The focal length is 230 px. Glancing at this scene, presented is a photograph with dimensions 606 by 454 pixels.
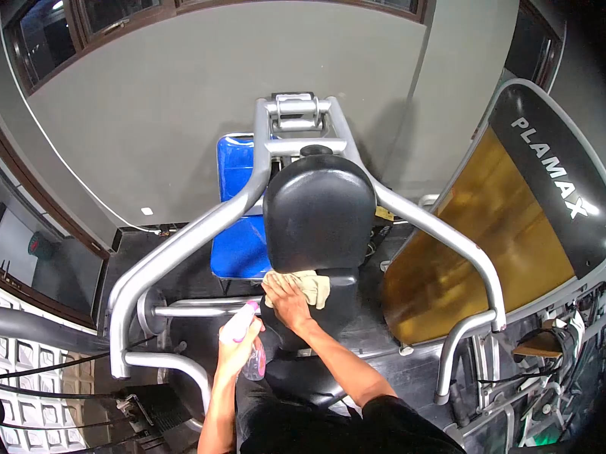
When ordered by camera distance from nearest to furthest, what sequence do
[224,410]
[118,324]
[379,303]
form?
[224,410], [118,324], [379,303]

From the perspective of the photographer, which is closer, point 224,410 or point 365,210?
point 224,410

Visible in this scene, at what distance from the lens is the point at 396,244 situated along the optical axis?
1.733m

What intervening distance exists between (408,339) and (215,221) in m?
1.353

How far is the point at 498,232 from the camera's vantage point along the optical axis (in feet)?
2.734

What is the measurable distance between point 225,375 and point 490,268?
26.73 inches

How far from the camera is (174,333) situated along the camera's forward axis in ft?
3.881

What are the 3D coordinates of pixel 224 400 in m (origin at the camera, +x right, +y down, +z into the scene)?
(-0.129, 0.306, 0.306)

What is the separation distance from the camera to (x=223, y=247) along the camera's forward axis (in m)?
1.034

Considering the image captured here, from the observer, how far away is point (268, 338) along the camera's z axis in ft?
4.028

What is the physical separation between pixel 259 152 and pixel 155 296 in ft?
3.108

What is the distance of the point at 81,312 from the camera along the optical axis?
106.4cm

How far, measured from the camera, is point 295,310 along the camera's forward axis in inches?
21.13

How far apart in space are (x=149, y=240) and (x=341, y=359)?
1.766 meters

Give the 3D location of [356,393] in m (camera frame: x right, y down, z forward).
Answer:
(0.114, 0.322, 0.360)

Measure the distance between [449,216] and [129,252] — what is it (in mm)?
2175

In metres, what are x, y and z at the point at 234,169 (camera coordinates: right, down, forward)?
(-0.355, -0.303, 1.163)

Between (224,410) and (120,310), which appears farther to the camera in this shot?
(120,310)

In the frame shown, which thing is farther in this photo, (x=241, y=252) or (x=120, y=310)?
(x=241, y=252)

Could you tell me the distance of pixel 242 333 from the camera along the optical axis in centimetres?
35.1

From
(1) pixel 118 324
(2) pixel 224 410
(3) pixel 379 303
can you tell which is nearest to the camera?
(2) pixel 224 410

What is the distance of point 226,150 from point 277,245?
0.783 metres

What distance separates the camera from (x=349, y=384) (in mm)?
380
